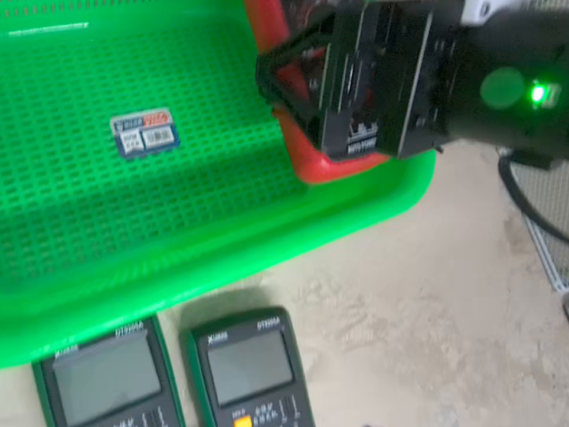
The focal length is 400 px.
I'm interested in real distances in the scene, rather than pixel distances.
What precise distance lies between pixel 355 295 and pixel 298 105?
0.653ft

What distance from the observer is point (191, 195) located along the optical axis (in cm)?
31.5

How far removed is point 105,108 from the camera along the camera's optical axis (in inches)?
11.62

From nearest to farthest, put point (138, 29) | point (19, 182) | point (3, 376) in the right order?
point (3, 376) < point (19, 182) < point (138, 29)

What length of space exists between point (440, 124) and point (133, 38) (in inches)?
9.80

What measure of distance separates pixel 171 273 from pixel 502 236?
1.326ft

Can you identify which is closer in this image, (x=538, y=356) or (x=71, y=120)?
(x=71, y=120)

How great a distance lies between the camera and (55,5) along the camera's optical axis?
0.27 m

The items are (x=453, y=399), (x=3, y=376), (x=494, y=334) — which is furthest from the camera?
(x=494, y=334)

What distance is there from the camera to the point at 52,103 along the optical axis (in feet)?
0.90

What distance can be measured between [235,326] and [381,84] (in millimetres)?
172

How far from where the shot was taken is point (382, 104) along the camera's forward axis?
0.685 feet

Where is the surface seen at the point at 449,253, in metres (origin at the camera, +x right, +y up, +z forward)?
(0.153, -0.038, 0.451)

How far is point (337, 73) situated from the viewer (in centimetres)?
19.5

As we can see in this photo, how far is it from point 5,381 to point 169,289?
137 millimetres

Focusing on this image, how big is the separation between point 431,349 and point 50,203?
1.149 ft

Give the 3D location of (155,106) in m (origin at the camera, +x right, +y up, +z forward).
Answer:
(-0.109, 0.085, 0.318)

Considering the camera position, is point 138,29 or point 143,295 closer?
point 143,295

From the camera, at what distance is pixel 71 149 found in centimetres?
27.1

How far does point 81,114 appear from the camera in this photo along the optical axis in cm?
28.3

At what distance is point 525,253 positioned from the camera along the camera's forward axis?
508mm

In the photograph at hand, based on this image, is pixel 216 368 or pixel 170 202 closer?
pixel 216 368

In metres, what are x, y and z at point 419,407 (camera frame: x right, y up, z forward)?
(0.108, -0.156, 0.379)
